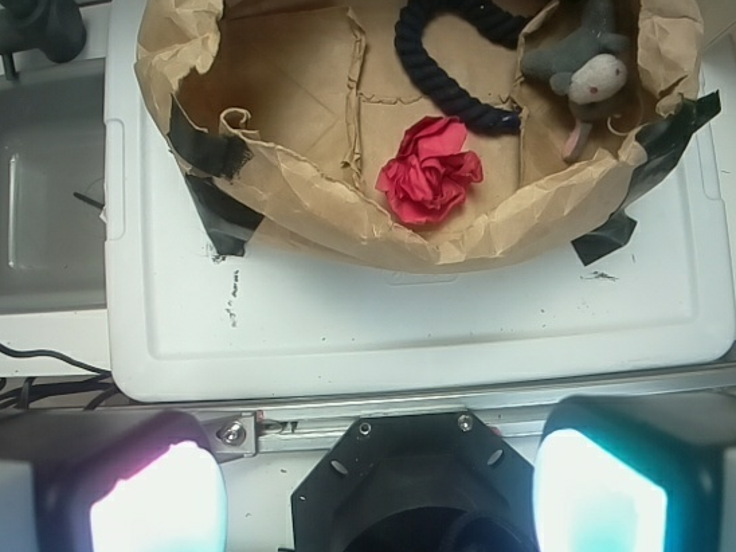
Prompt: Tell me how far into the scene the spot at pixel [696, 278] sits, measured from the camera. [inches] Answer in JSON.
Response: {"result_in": 11}

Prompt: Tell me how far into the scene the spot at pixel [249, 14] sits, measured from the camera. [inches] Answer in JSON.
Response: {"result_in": 11}

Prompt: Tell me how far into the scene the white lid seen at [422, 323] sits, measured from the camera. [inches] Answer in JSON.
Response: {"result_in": 11}

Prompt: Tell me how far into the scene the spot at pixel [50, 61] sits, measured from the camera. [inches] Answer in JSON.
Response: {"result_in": 12}

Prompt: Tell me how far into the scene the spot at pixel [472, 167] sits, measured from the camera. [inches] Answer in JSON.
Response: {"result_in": 10}

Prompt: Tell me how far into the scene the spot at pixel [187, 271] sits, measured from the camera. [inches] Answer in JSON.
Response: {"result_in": 11}

